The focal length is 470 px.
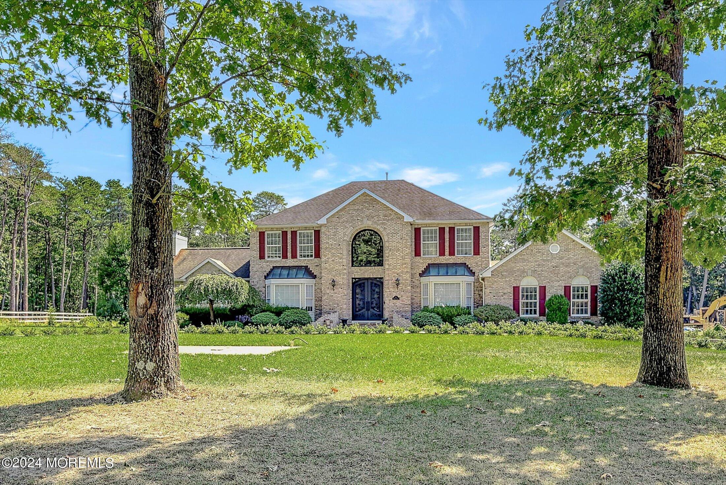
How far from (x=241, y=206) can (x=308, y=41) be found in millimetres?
3251

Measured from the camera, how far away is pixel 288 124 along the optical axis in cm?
805

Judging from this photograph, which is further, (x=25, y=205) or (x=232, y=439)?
(x=25, y=205)

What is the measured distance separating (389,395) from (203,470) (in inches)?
135

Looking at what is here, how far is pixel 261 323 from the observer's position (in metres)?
20.9

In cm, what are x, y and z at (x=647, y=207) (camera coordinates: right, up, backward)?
(399, 49, -658)

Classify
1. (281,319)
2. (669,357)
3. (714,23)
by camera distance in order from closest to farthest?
1. (714,23)
2. (669,357)
3. (281,319)

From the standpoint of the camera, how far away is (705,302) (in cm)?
4947

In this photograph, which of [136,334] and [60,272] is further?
[60,272]

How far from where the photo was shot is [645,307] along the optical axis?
7.64 meters

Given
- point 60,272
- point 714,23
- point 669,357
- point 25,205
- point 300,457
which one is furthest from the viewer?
point 60,272

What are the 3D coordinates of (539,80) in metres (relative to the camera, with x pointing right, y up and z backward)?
(2.91, 2.66, -7.72)

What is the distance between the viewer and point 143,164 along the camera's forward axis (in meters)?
6.60

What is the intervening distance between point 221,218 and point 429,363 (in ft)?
18.0

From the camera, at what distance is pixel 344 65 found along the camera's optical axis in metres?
5.30

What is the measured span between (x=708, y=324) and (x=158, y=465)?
2658cm

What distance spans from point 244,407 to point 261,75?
15.3 ft

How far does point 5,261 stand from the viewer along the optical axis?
38.3 meters

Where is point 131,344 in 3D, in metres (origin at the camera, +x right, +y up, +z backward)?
(-3.18, -1.41, -6.44)

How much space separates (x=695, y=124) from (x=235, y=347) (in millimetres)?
11910

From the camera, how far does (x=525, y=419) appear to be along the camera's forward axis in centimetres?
552

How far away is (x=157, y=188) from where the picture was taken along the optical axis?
661 cm

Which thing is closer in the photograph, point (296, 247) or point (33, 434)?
point (33, 434)
